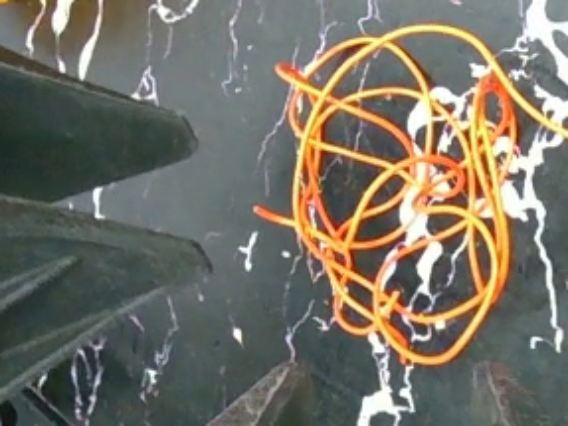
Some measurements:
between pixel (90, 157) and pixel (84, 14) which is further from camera Pixel (84, 14)
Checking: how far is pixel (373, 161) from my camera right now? 289 mm
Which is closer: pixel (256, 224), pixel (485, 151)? Pixel (485, 151)
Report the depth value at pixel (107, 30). 397 mm
